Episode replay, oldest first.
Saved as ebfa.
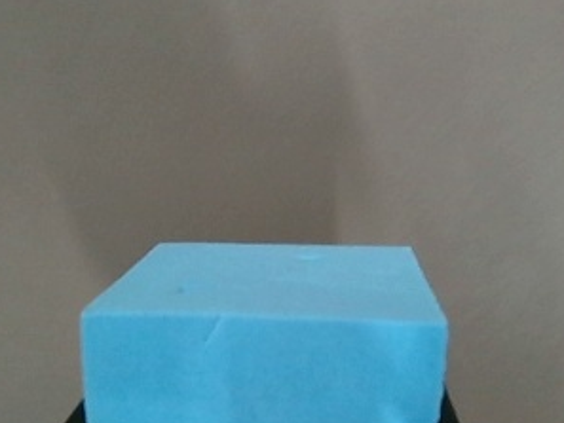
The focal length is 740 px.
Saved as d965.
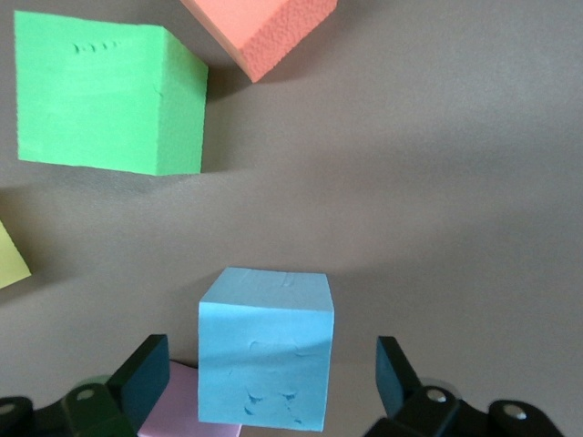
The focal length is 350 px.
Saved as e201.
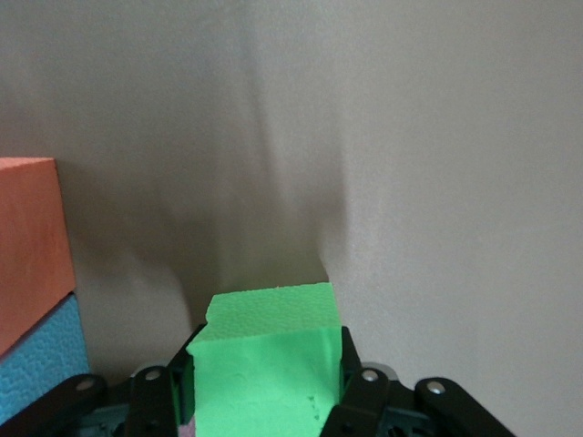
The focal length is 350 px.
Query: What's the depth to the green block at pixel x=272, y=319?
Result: I'd say 5.4 in.
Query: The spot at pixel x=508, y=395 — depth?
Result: Approximately 8.4 in.
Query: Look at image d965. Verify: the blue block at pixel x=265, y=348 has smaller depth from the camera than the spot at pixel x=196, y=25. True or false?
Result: true
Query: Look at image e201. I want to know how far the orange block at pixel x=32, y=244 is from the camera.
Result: Approximately 5.4 in.
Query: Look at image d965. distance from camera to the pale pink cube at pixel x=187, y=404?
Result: That's 7.6 in.
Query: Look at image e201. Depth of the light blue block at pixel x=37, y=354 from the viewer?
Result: It's roughly 5.5 in from the lens.
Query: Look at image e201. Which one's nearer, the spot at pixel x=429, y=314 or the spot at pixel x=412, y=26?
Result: Should be the spot at pixel x=412, y=26.
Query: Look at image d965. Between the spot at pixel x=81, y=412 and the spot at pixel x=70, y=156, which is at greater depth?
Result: It's the spot at pixel x=70, y=156.
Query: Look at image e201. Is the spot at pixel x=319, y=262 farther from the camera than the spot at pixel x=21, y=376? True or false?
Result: true
